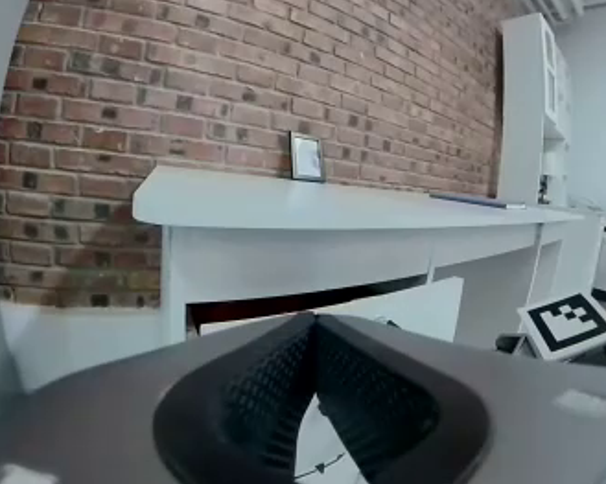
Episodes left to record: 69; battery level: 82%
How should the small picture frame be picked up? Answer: Grip it gently by its edges and keep it upright, as the front may be glass.
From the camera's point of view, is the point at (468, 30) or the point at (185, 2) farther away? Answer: The point at (468, 30)
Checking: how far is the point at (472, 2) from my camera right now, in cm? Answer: 103.2 cm
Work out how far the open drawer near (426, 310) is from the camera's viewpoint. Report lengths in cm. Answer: 29.5 cm
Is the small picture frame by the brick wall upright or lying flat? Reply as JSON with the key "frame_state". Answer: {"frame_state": "upright"}
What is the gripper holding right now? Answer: The gripper doesn't appear to be holding anything.
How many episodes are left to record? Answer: 69 episodes
